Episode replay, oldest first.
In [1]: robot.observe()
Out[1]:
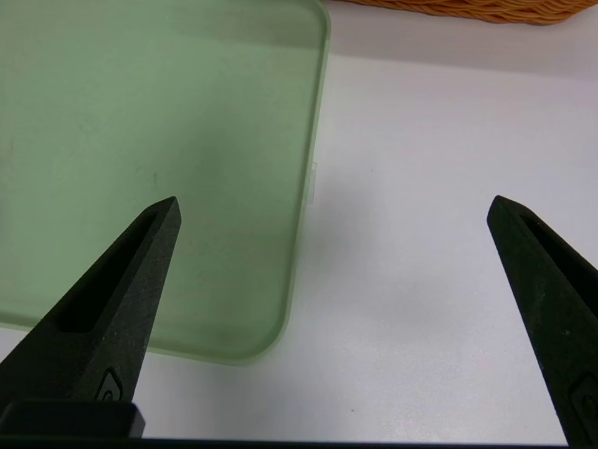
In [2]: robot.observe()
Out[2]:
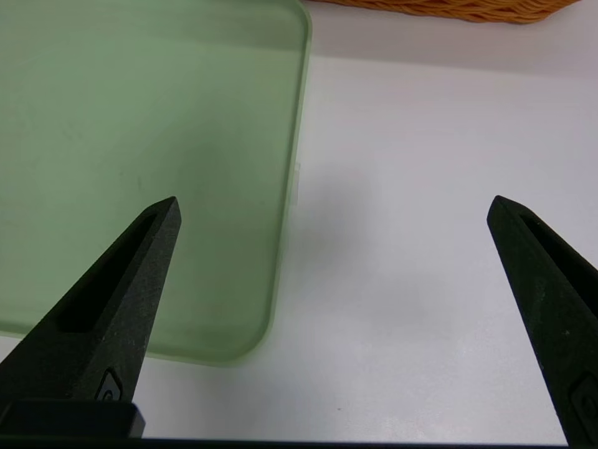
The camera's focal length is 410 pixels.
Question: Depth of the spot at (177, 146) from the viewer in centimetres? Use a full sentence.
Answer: The camera is separated from the spot at (177, 146) by 29.2 centimeters.

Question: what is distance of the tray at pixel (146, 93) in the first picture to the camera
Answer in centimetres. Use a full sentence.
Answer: From where the picture was taken, the tray at pixel (146, 93) in the first picture is about 30.1 centimeters away.

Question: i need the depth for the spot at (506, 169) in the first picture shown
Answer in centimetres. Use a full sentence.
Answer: The spot at (506, 169) in the first picture shown appears at a camera distance of 28.0 centimeters.

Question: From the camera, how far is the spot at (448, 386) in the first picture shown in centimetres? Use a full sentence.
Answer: The distance between the lens and the spot at (448, 386) in the first picture shown is 25.1 centimeters.

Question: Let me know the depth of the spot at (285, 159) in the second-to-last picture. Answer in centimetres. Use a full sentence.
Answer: The spot at (285, 159) in the second-to-last picture is at a depth of 28.6 centimeters.

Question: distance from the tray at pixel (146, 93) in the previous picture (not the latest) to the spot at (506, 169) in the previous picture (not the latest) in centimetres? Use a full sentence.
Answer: The tray at pixel (146, 93) in the previous picture (not the latest) and the spot at (506, 169) in the previous picture (not the latest) sit about 26.6 centimeters from each other.

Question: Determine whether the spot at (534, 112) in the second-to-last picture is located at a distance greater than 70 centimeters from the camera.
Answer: no

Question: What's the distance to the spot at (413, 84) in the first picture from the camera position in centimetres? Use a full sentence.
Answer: In camera coordinates, the spot at (413, 84) in the first picture has a depth of 29.6 centimeters.

